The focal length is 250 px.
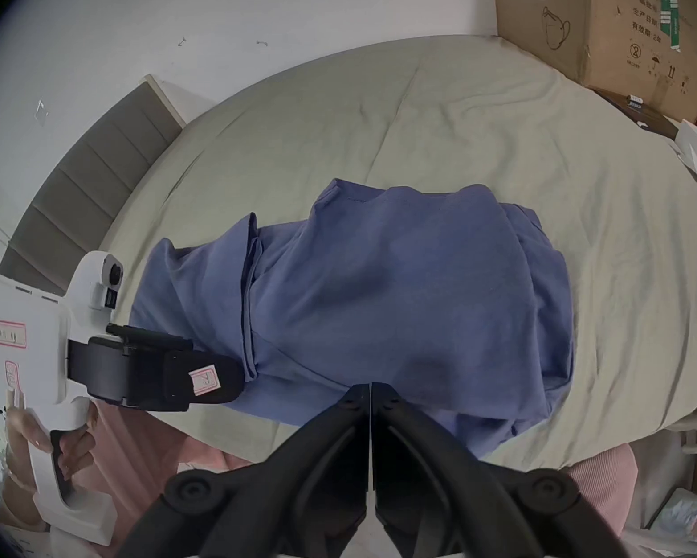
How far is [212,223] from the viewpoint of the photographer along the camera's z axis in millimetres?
319

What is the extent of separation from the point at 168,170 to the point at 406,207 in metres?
0.759

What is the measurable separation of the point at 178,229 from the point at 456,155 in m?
0.418

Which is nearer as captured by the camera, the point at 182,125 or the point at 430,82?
the point at 430,82

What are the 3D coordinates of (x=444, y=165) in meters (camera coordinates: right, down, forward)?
(0.099, -0.119, 0.235)

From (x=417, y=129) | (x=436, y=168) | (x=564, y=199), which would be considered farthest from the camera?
(x=417, y=129)

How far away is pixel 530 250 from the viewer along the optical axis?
0.142 metres

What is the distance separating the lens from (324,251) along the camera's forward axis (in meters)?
0.201

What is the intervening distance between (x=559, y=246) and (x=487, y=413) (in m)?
0.147

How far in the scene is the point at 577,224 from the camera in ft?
0.515

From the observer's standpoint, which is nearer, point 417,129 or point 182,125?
point 417,129

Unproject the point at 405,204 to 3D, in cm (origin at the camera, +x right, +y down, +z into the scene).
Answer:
(4.5, -6.0, 19.5)

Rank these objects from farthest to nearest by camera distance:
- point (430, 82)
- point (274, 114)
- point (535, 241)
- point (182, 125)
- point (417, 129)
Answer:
point (182, 125), point (274, 114), point (430, 82), point (417, 129), point (535, 241)

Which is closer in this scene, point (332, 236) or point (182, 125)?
point (332, 236)

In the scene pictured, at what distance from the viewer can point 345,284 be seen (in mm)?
184

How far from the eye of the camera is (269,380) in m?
0.179

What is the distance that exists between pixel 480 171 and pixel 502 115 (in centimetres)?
14.2

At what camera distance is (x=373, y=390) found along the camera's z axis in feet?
0.317

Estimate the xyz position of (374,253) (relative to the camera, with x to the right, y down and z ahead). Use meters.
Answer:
(0.019, -0.019, 0.185)

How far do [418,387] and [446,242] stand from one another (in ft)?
0.325

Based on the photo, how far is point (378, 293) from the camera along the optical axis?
0.172 metres

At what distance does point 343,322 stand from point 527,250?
0.138m

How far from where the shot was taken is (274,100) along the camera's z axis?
0.548 metres
